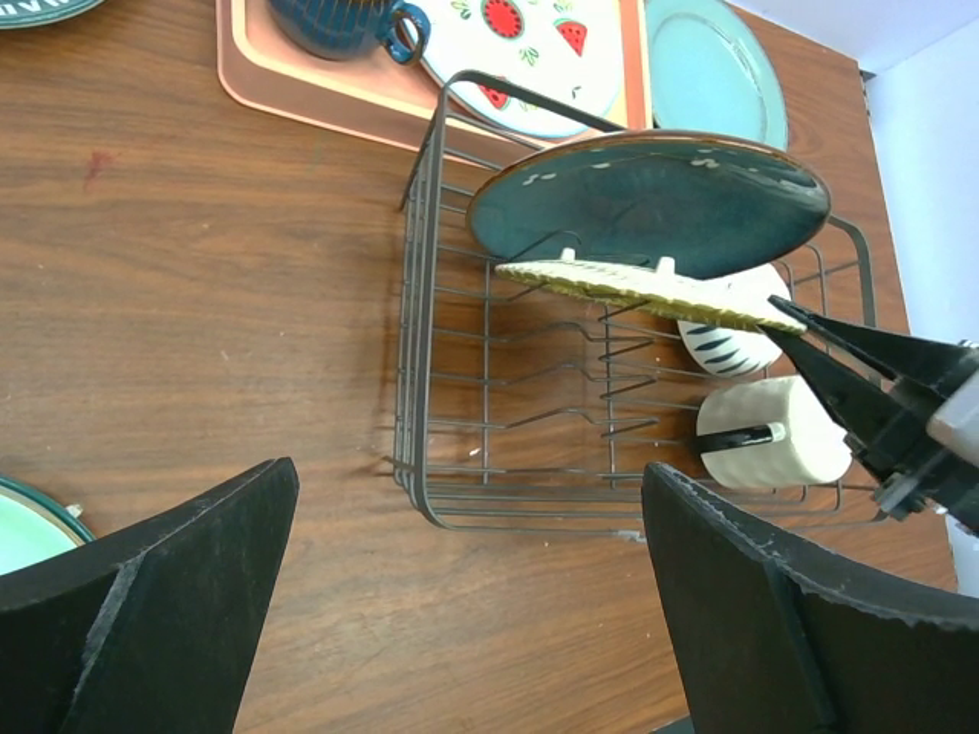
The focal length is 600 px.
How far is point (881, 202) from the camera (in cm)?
76.7
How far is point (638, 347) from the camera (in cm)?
50.2
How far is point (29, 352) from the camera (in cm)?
29.9
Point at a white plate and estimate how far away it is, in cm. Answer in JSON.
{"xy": [552, 46], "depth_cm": 47.6}
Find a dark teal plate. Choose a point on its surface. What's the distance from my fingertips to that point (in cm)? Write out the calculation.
Where the fingertips would meet: pixel (466, 470), depth ≈ 14.8 cm
Dark teal plate: pixel (715, 202), depth ≈ 32.6 cm
Forward = object depth - fingertip depth = 32.6 - 14.8 = 17.8 cm
Right of the fingertips ≈ 12.7 cm
Down from the fingertips ≈ -11.7 cm
Straight-line distance = sqrt(forward^2 + right^2 + down^2) = sqrt(17.8^2 + 12.7^2 + (-11.7)^2) = 24.8 cm
